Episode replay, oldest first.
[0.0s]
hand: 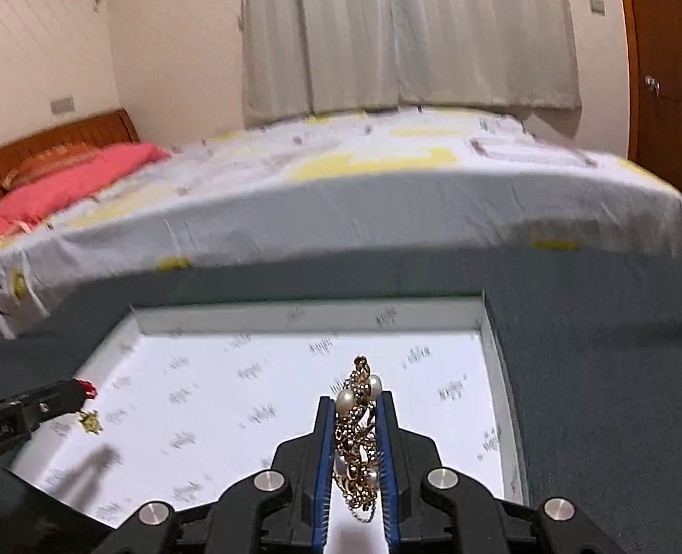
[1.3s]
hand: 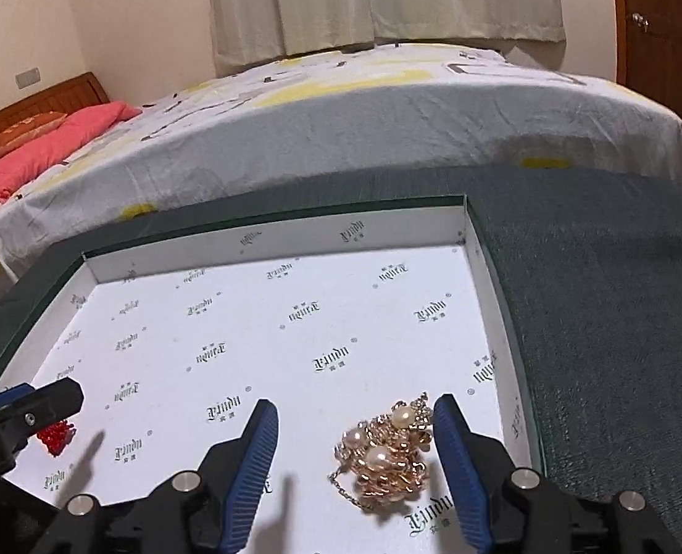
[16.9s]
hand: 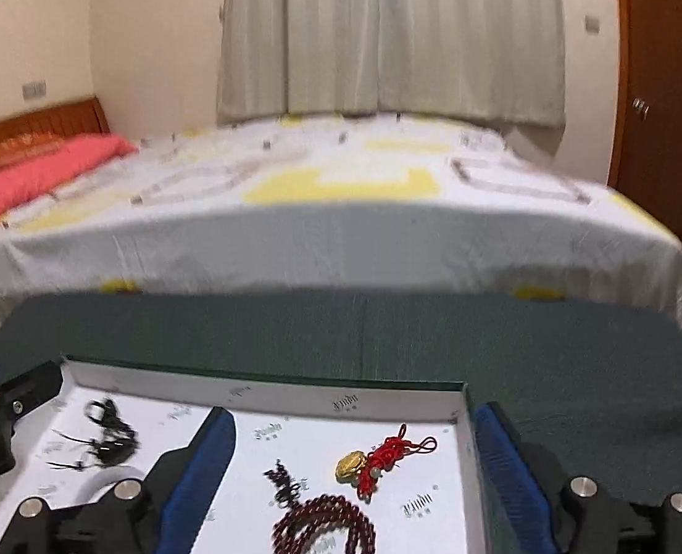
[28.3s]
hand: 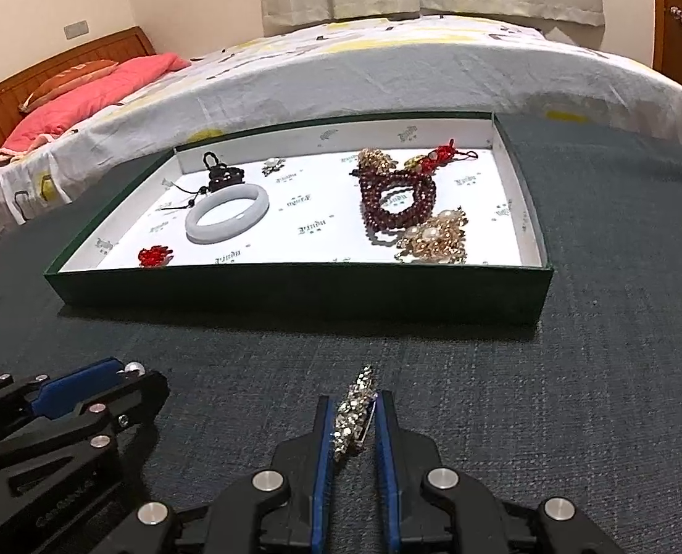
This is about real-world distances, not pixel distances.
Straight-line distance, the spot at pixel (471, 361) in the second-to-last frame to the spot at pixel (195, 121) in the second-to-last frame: 1.97 m.
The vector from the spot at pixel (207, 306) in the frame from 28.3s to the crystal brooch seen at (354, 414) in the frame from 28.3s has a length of 0.11 m.
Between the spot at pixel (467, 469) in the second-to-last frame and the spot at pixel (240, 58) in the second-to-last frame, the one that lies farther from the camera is the spot at pixel (240, 58) in the second-to-last frame.
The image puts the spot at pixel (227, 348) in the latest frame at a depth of 0.18 m.
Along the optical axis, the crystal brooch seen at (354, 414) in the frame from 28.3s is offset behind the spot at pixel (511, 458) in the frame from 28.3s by 0.02 m.
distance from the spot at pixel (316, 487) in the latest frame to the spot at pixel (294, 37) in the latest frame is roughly 1.51 m
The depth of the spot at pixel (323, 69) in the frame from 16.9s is 1.55 m.
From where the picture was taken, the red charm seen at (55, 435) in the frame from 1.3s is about 0.16 m away.
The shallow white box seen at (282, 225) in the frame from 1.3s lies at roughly 0.25 m from the camera.
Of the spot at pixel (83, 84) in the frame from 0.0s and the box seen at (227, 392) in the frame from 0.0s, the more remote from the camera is the spot at pixel (83, 84) in the frame from 0.0s.
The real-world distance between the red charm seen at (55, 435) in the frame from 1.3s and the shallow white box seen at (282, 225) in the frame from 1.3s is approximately 0.20 m.
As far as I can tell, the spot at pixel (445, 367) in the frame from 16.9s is 0.30 m from the camera.
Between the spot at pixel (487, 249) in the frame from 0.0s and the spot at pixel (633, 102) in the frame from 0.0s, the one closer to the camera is the spot at pixel (487, 249) in the frame from 0.0s.
